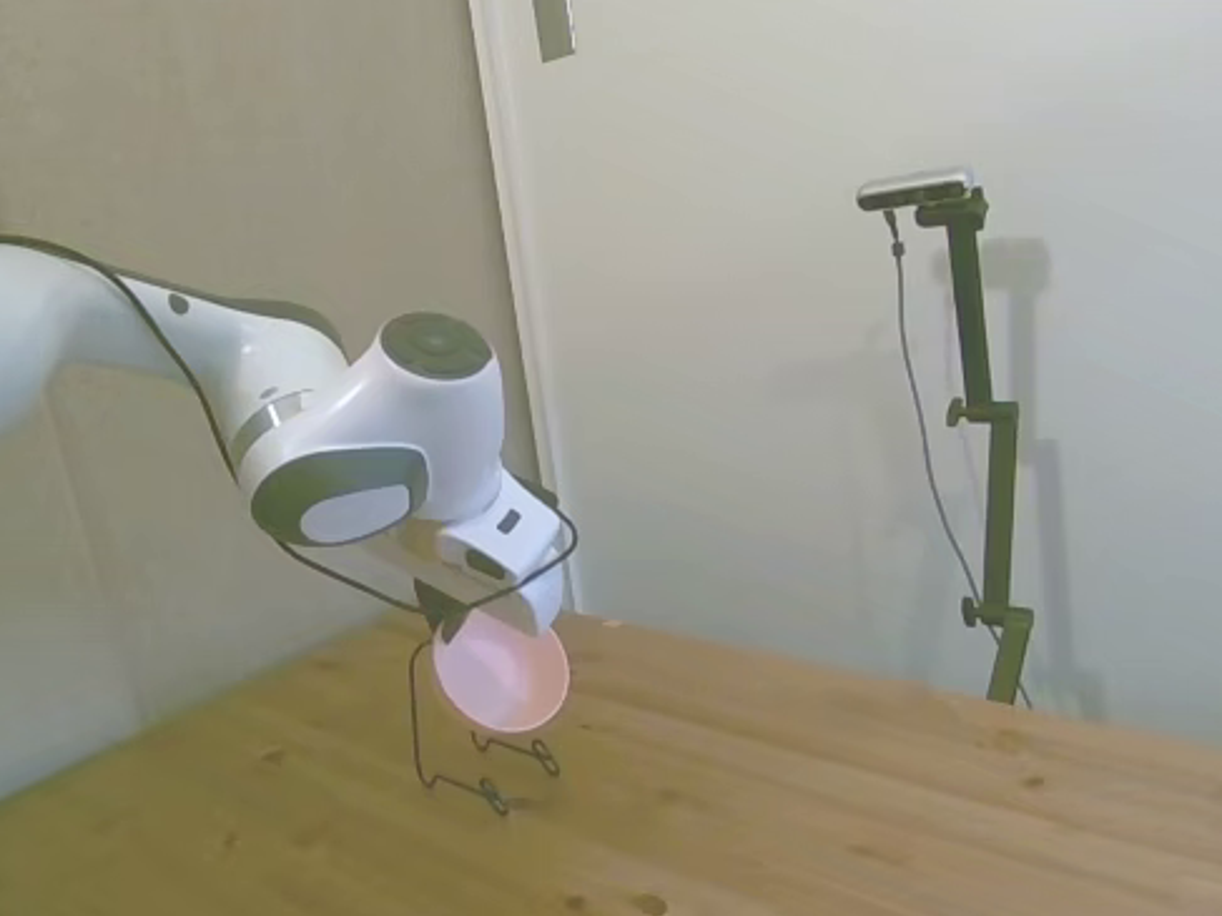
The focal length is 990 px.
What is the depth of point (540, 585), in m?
0.731
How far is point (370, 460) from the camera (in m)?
0.603
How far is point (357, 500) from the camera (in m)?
0.609
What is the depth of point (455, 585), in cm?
77.6
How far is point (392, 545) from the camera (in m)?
0.782
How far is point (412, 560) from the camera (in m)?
0.783
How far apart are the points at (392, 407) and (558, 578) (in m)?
0.215
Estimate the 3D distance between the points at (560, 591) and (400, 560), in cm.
13.4
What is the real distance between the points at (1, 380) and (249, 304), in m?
0.217
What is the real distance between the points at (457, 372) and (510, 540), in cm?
15.3
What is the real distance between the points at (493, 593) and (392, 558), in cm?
9.6
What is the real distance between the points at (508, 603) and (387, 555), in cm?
11.4
